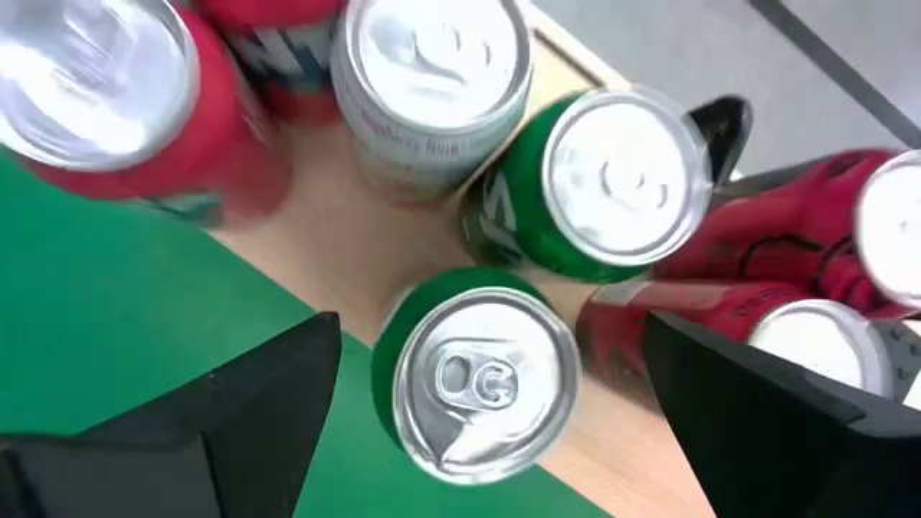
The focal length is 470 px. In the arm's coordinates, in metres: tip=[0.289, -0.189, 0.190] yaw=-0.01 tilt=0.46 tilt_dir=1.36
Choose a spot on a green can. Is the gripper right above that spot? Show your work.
Green can: at (482, 377)
Going straight down, the gripper lands at: (487, 327)
Error right in the image: about -0.001 m
Error up in the image: about -0.014 m
Image right, in the arm's axes = (cos(yaw), sin(yaw)) = (cos(-0.01), sin(-0.01)) = (1.000, -0.010)
Image up, in the arm's axes = (-sin(yaw), cos(yaw)) = (0.010, 1.000)
Move = error right * image right + error up * image up = -0.001 * (1.000, -0.010) + (-0.014) * (0.010, 1.000) = (-0.001, -0.014) m
New position = tip + move = (0.289, -0.189) + (-0.001, -0.014) = (0.288, -0.203) m
Length of the move = sqrt((-0.001)^2 + (-0.014)^2) = 0.014 m
Lined up (within 0.02 m)? 0.014 < 0.02, so yes
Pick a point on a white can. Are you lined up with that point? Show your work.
White can: at (429, 78)
Going straight down, the gripper lands at: (487, 327)
Error right in the image: about -0.017 m
Error up in the image: about 0.070 m
Image right, in the arm's axes = (cos(yaw), sin(yaw)) = (cos(-0.01), sin(-0.01)) = (1.000, -0.010)
Image up, in the arm's axes = (-sin(yaw), cos(yaw)) = (0.010, 1.000)
Move = error right * image right + error up * image up = -0.017 * (1.000, -0.010) + 0.070 * (0.010, 1.000) = (-0.016, 0.070) m
New position = tip + move = (0.289, -0.189) + (-0.016, 0.070) = (0.273, -0.119) m
Length of the move = sqrt((-0.016)^2 + 0.070^2) = 0.072 m
Lined up (within 0.02 m)? 0.072 >= 0.02, so no
